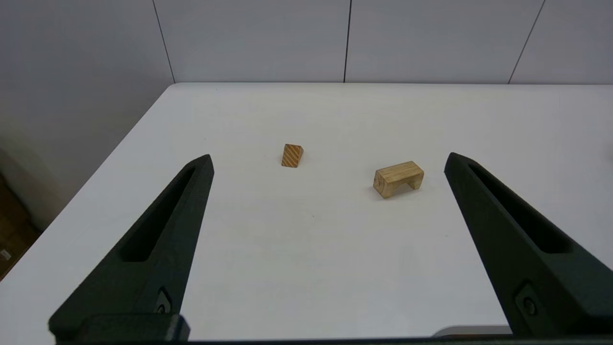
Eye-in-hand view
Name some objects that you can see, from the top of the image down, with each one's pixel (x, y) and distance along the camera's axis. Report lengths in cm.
- small wooden block: [292, 155], 46.9 cm
- small wooden block: [386, 180], 40.1 cm

